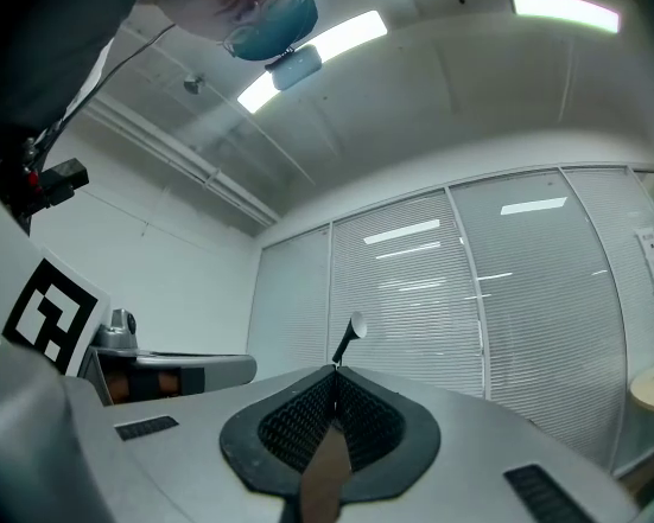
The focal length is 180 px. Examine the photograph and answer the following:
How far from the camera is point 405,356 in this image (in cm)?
96.2

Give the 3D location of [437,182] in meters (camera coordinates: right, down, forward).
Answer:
(0.896, -0.673, 1.281)

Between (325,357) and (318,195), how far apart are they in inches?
66.96

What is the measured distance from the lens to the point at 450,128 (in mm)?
1399

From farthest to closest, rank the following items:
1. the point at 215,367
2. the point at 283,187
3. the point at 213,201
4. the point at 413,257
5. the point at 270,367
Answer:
the point at 283,187
the point at 213,201
the point at 270,367
the point at 413,257
the point at 215,367

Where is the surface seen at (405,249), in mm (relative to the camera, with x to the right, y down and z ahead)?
(570, -93, 1242)

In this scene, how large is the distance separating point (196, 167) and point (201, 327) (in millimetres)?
1620

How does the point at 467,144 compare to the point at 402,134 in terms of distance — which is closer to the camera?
the point at 467,144

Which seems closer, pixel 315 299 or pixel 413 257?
pixel 413 257

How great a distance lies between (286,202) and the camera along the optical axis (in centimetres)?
236.4

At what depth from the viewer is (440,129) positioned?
4.778 feet

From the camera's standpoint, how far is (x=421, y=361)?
2.937 ft

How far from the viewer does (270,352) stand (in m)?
1.553

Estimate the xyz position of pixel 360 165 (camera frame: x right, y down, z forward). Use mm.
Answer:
(359, -1073, 1866)

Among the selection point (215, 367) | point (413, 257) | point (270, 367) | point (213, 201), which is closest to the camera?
point (215, 367)

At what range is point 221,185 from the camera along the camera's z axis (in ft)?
5.690

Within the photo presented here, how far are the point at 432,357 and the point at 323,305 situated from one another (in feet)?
2.930

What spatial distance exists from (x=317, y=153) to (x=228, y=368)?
2587 millimetres

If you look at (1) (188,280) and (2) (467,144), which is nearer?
(2) (467,144)

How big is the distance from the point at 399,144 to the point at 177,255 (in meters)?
2.587

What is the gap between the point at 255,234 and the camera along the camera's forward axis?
2461 millimetres

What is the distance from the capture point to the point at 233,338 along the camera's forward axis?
1719 millimetres

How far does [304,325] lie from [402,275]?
898 mm
